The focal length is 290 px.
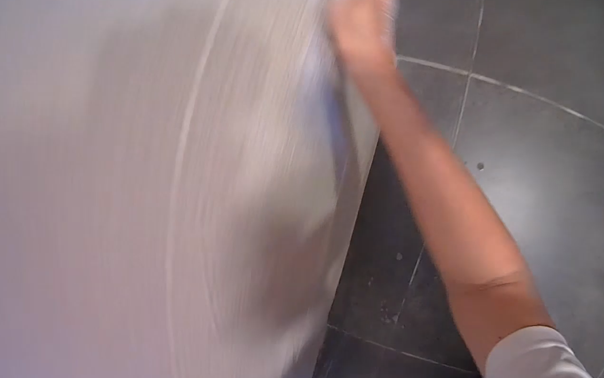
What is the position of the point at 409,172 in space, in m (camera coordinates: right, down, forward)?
(0.088, -0.014, 0.231)

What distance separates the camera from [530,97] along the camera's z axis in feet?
1.369

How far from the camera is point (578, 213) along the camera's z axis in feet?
1.259

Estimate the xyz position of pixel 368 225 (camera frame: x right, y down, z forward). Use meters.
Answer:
(0.133, 0.074, 0.579)

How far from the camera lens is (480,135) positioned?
18.55 inches

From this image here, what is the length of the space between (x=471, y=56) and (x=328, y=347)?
2.390ft

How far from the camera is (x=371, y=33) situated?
199 mm

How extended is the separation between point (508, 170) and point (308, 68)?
0.434 meters

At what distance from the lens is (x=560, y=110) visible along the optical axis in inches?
15.28

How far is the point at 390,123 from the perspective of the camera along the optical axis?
8.65 inches

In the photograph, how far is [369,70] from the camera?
0.210 metres

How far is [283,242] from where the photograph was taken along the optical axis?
30.5 centimetres

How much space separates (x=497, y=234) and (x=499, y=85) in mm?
398

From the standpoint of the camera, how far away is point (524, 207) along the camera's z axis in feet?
1.446

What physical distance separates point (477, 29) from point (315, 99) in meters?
0.445

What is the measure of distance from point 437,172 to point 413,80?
0.378 m

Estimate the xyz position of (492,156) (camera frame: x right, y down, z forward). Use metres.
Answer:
(0.351, -0.066, 0.462)
